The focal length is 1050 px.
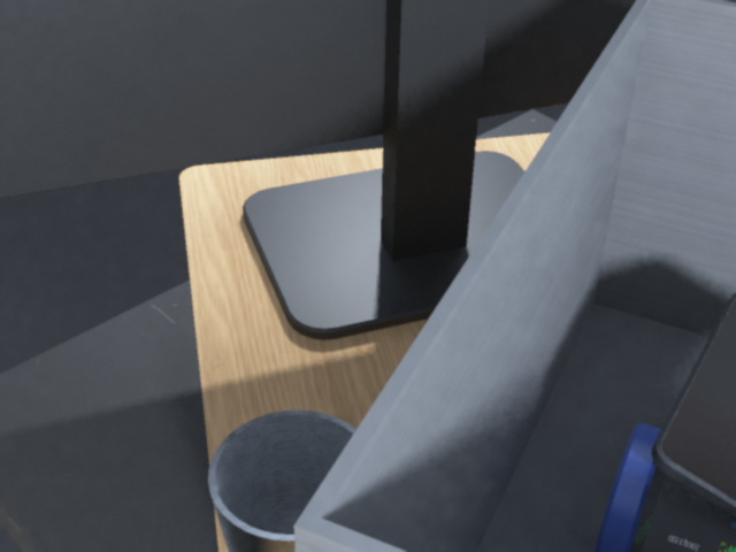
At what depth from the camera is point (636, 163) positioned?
625 millimetres

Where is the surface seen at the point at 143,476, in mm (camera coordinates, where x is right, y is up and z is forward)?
(-124, -111, 581)

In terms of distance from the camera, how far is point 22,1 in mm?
558

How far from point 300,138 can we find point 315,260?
0.304 feet

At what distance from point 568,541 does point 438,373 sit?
0.227 m

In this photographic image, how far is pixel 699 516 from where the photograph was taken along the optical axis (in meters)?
0.459

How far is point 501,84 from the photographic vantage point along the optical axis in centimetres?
69.3

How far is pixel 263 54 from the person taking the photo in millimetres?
623

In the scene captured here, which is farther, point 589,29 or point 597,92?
point 589,29

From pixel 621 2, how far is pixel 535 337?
0.277 metres

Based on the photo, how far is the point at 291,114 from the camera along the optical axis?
65.4 cm

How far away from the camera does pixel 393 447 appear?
1.096 ft

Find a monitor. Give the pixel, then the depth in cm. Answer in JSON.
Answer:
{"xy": [296, 93], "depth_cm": 64.6}

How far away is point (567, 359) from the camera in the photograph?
0.655m

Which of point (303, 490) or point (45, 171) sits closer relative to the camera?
point (303, 490)

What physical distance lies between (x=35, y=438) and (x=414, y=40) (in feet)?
1.044

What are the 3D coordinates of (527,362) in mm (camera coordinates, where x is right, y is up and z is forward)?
(79, -43, 521)

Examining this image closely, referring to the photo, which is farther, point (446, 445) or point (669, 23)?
point (669, 23)
